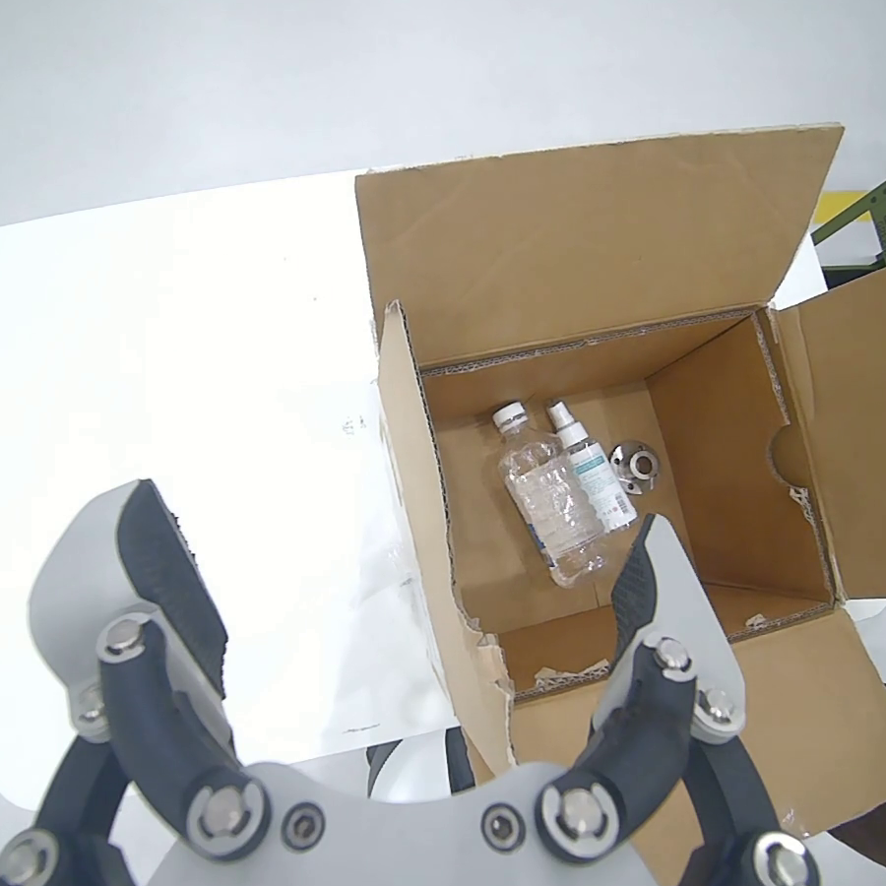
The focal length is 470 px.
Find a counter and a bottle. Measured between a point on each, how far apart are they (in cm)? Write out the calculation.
Counter: pixel (141, 363), depth ≈ 47.1 cm
Bottle: pixel (552, 509), depth ≈ 44.6 cm
Offset in the image plane ≈ 43.4 cm
Depth offset = 47.1 − 44.6 = 2.5 cm
Straight-line distance = √(offset in the image plane² + depth offset²) = √(43.4² + 2.5²) = 43.5 cm
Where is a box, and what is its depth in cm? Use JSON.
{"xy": [584, 265], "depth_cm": 29.5}
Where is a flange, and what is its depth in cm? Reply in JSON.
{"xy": [636, 462], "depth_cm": 48.3}
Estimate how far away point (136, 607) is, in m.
0.088
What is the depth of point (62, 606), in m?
0.087
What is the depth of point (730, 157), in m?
0.261
